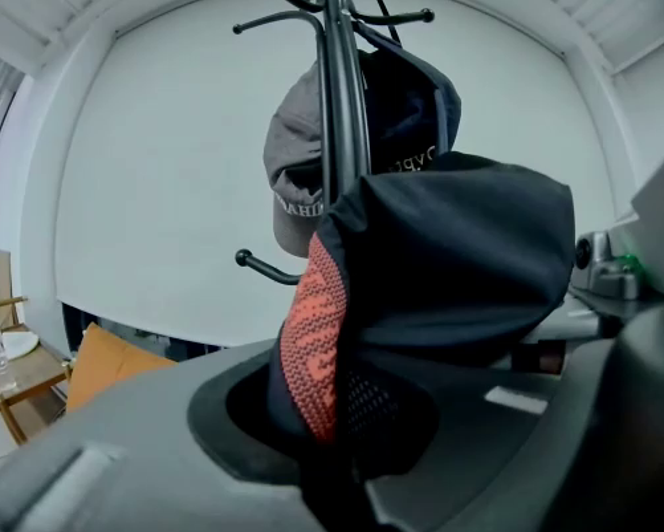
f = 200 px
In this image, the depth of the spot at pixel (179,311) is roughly 0.541 meters.
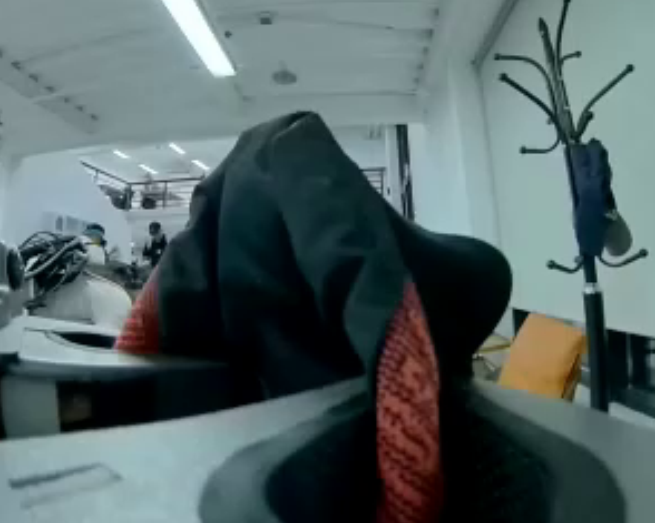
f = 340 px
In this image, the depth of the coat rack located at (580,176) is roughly 0.597 meters.
